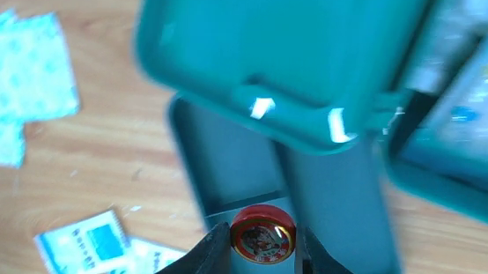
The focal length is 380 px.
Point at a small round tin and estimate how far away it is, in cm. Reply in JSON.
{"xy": [262, 228], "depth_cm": 14.1}
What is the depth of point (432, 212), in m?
0.33
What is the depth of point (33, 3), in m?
0.33
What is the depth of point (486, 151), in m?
0.26
